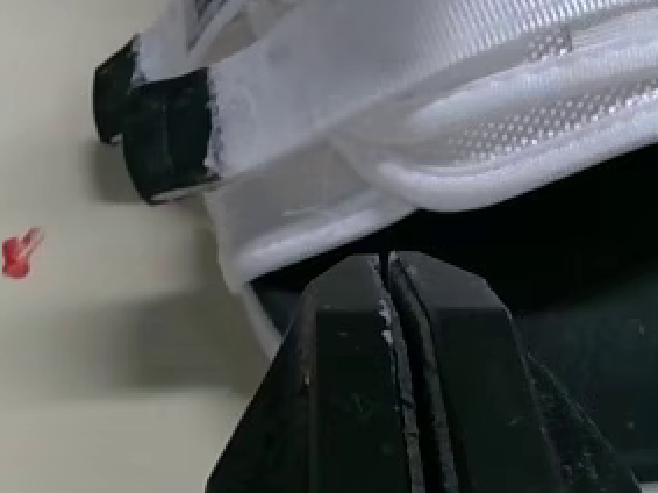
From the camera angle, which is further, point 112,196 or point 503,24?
point 112,196

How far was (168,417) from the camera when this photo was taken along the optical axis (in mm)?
180

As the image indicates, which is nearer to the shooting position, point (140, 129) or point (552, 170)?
point (552, 170)

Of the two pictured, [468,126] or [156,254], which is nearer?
[468,126]

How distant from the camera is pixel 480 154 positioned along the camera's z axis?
5.67 inches

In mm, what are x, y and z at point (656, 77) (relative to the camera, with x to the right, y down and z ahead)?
(50, -26, 140)

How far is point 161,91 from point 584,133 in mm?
81

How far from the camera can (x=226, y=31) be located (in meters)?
0.176

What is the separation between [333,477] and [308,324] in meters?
0.018

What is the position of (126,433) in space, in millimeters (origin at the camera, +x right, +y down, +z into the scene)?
(-40, 37, 180)

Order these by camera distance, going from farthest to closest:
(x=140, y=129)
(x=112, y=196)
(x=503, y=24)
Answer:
(x=112, y=196) → (x=140, y=129) → (x=503, y=24)

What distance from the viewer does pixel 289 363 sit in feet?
0.254

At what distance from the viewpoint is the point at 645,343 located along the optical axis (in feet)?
0.484

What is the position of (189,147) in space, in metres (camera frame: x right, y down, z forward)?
(-0.026, -0.018, 0.168)

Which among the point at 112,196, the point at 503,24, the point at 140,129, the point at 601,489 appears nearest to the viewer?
the point at 601,489

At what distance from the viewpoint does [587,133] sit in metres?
0.141

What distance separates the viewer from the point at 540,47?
13.8 cm

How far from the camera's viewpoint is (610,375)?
0.146 meters

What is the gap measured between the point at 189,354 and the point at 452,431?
0.127 meters

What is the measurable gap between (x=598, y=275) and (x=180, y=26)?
3.95 inches

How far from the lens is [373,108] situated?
14.5 cm

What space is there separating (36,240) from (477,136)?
0.386 feet

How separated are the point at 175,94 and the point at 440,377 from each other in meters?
0.117
